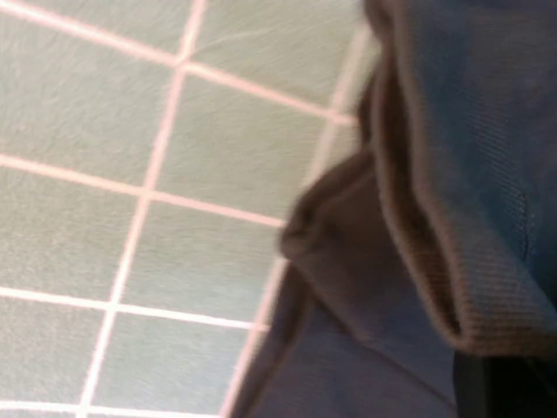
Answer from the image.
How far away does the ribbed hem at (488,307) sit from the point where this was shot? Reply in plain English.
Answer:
3.9 inches from the camera.
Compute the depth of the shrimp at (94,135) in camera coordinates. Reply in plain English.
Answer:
This photo doesn't show any shrimp.
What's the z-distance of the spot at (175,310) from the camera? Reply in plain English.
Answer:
Close to 7.1 inches.
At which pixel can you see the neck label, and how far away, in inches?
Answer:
There isn't a neck label in this view.
